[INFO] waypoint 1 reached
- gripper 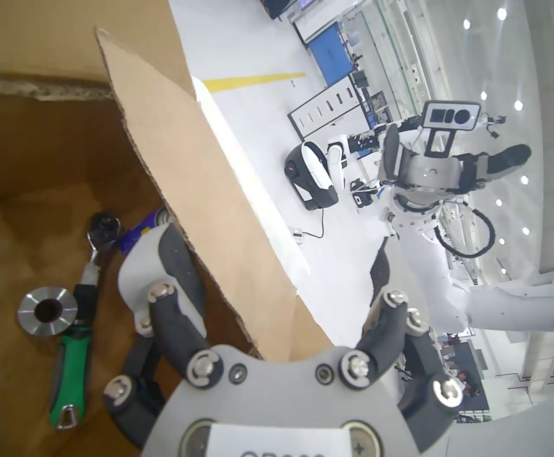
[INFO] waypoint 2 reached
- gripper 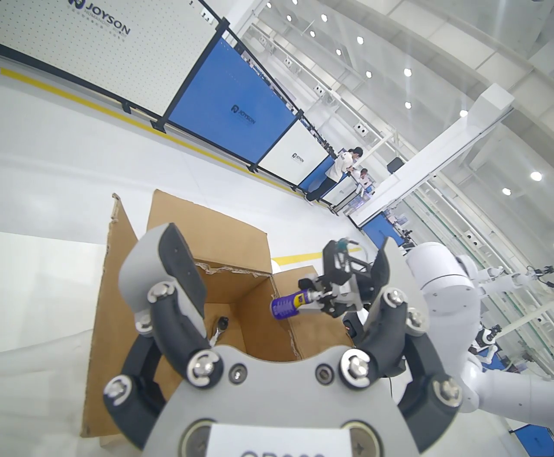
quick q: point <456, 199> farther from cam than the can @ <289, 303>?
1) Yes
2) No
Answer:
1) Yes
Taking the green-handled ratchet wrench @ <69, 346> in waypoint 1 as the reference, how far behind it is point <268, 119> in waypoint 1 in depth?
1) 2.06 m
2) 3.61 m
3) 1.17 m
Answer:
1) 2.06 m
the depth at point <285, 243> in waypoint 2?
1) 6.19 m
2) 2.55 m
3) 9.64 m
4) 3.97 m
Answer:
2) 2.55 m
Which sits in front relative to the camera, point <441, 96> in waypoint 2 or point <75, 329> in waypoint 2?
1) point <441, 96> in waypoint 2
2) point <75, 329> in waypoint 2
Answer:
2) point <75, 329> in waypoint 2
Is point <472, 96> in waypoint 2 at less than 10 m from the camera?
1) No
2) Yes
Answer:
2) Yes
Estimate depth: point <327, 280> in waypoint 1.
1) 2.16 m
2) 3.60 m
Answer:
1) 2.16 m
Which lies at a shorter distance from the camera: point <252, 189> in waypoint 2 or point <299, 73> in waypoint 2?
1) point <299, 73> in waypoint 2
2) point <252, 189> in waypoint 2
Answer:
2) point <252, 189> in waypoint 2
